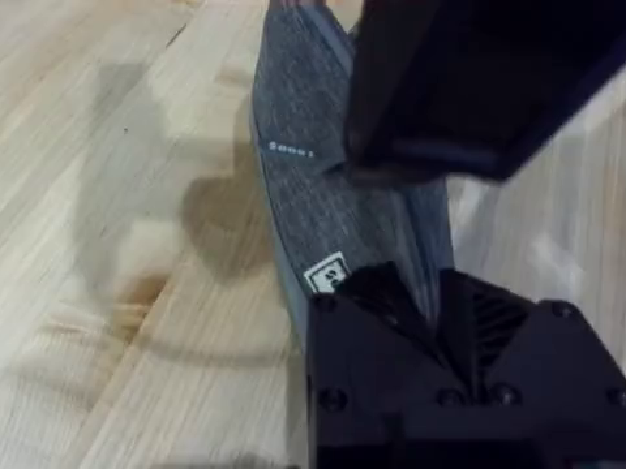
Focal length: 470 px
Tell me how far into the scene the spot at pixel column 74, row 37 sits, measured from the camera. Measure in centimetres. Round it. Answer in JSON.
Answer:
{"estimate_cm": 33}
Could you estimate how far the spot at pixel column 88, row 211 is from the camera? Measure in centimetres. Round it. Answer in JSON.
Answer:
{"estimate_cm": 27}
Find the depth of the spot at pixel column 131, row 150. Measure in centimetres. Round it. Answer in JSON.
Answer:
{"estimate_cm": 29}
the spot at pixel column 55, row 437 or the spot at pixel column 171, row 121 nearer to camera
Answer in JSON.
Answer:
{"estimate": "spot at pixel column 55, row 437"}
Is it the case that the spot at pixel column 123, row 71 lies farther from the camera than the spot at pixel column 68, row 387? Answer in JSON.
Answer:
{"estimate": true}
